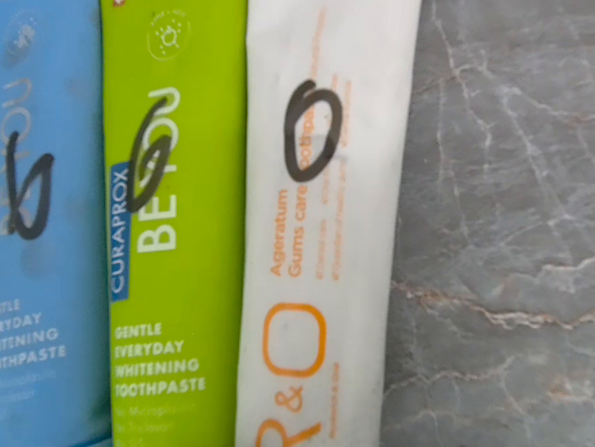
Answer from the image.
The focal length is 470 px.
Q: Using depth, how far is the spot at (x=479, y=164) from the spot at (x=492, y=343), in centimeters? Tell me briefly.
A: They're about 4 cm apart.
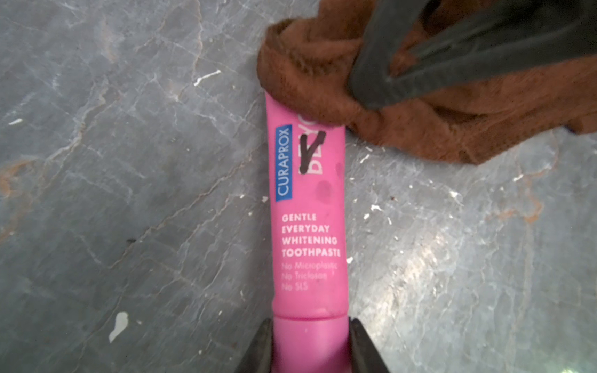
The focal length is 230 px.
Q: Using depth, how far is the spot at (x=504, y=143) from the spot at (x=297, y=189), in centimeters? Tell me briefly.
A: They're about 11 cm apart.
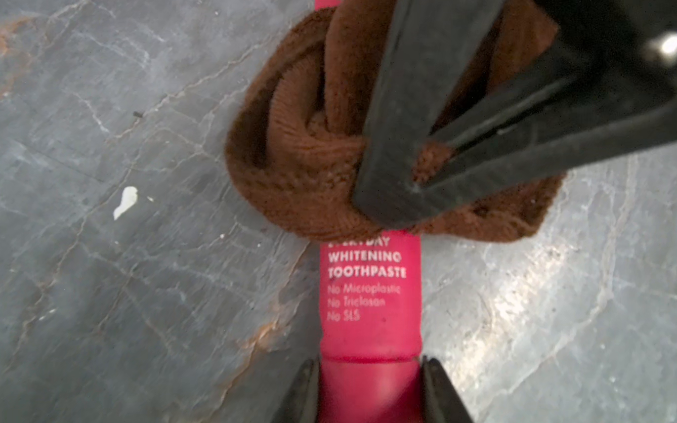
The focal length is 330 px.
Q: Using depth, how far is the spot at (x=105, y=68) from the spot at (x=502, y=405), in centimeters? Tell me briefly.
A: They're about 19 cm apart.
